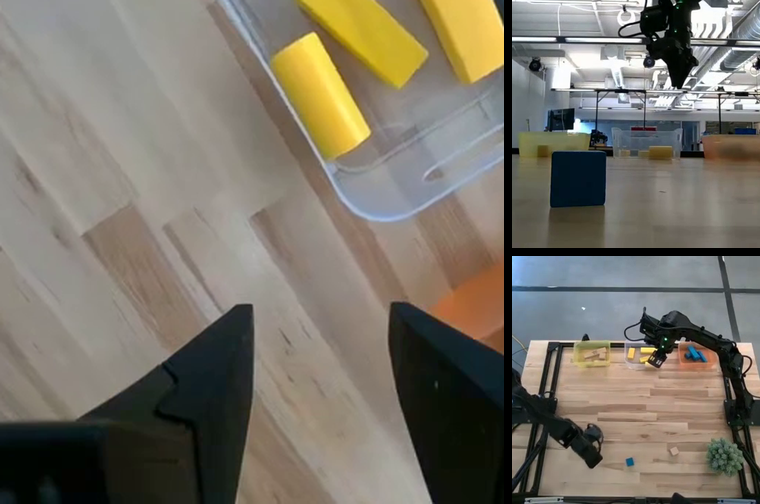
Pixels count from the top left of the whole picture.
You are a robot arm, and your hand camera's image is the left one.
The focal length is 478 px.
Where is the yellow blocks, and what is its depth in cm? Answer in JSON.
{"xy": [369, 34], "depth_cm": 25.0}
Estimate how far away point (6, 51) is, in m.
0.26
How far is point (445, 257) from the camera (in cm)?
30.6
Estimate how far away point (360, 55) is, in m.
0.25
